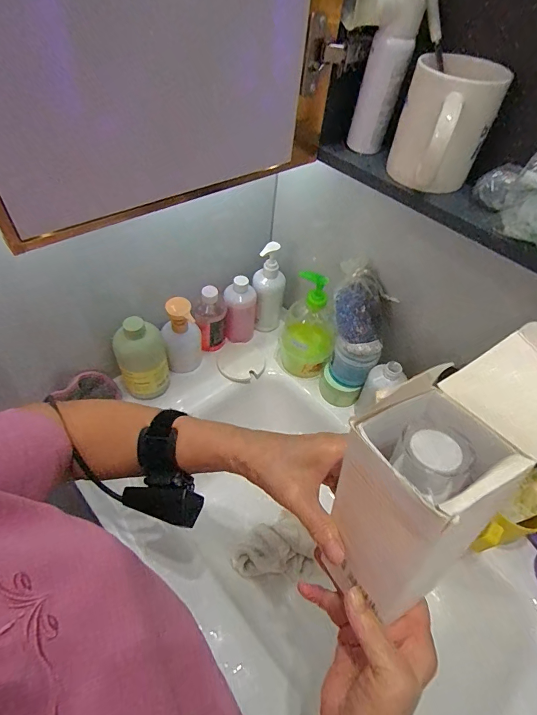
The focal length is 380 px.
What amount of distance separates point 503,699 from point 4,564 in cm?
55.3

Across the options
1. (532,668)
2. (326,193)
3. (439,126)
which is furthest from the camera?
(326,193)

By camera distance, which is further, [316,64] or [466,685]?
[466,685]

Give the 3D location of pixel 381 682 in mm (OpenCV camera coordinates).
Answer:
(72, 207, 245)

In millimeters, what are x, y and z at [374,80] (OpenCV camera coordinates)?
(104, -272, 377)

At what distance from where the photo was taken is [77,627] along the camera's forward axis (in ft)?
0.724

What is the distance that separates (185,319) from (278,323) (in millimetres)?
205

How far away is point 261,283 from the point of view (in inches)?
26.67

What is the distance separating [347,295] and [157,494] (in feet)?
1.198

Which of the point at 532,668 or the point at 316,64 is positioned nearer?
the point at 316,64

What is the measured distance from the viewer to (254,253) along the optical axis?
69.8 cm

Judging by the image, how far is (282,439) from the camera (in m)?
0.310

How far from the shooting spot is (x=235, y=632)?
454 mm

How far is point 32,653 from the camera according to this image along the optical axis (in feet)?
0.645

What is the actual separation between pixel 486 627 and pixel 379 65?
0.681 meters

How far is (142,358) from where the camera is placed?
0.555 metres

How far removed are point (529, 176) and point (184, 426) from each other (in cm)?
35.9

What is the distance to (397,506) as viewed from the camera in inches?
8.20

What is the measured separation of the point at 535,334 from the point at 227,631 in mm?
454

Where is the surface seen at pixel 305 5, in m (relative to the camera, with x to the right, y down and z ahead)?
(0.031, -0.290, 0.316)

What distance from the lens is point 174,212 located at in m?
0.551

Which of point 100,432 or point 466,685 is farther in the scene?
point 466,685

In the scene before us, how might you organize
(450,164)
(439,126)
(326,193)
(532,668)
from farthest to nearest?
(326,193) → (532,668) → (450,164) → (439,126)
